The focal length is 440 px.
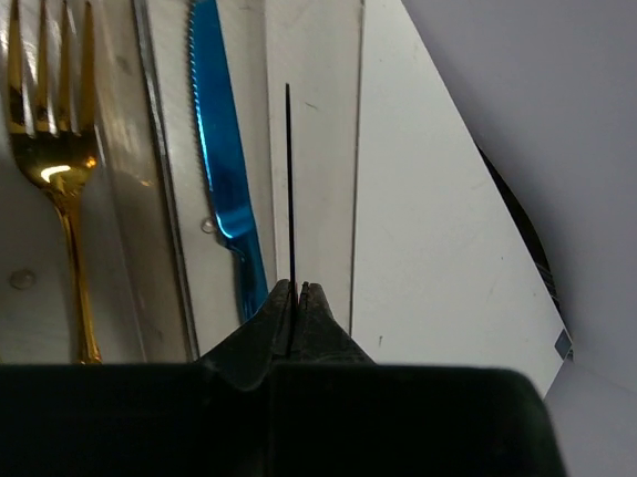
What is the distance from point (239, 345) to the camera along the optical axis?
0.088m

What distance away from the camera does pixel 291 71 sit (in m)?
0.210

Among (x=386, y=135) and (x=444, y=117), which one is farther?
(x=444, y=117)

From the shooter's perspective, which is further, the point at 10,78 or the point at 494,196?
the point at 494,196

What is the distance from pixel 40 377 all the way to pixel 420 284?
0.340 m

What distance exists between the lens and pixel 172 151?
18.5 centimetres

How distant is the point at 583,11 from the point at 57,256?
0.251 meters

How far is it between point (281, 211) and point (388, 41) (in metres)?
0.114

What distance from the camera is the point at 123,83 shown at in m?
0.164

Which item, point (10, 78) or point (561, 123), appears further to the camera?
point (561, 123)

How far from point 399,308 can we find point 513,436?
0.323 m

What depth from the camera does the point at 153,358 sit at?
211 mm

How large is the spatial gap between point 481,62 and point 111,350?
26.1cm

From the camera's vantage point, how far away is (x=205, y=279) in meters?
0.217

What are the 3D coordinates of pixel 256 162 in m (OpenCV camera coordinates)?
(-0.031, -0.038, 0.215)

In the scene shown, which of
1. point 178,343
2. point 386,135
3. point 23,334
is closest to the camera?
point 23,334

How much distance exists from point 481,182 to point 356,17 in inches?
7.64

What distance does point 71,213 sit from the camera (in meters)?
0.165

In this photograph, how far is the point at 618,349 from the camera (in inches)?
25.51

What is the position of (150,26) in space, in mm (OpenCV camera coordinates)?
(-64, -80, 163)

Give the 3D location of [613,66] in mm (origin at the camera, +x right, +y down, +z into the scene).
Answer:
(146, -85, 215)

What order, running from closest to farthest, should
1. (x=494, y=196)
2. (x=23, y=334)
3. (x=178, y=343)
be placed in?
1. (x=23, y=334)
2. (x=178, y=343)
3. (x=494, y=196)

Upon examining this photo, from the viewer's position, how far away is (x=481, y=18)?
9.28 inches
